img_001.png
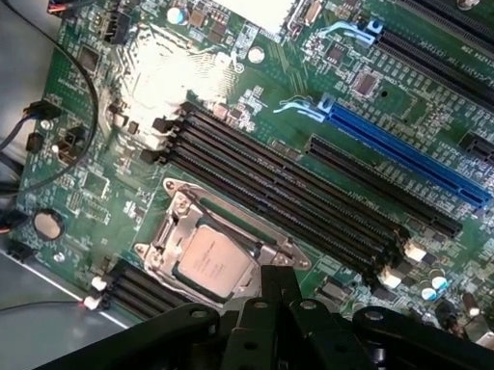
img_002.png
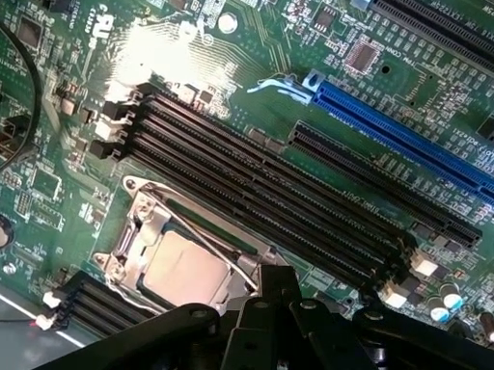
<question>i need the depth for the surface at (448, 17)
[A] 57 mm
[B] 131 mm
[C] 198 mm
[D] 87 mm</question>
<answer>B</answer>
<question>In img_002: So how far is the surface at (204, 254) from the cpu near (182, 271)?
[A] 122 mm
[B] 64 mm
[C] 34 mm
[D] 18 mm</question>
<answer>D</answer>
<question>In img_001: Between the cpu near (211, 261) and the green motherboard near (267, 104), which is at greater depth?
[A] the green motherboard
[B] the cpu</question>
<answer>B</answer>
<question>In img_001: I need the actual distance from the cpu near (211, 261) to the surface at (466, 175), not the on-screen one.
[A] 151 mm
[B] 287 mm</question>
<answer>A</answer>
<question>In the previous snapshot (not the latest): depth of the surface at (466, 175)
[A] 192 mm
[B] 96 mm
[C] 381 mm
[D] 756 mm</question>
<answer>A</answer>
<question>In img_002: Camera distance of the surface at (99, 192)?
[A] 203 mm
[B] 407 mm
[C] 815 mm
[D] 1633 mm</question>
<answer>A</answer>
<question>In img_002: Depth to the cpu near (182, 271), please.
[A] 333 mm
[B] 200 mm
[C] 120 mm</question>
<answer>B</answer>
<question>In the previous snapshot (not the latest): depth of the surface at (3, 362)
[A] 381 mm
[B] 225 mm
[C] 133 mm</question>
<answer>B</answer>
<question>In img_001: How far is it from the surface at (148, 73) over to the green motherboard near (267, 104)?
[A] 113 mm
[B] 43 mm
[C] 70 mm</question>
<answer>C</answer>
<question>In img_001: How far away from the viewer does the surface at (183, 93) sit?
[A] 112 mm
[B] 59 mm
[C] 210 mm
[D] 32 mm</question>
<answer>C</answer>
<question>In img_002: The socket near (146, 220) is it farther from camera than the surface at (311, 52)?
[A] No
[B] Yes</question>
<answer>B</answer>
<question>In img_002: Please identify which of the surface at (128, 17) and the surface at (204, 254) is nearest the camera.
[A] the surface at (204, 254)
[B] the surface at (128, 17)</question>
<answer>B</answer>
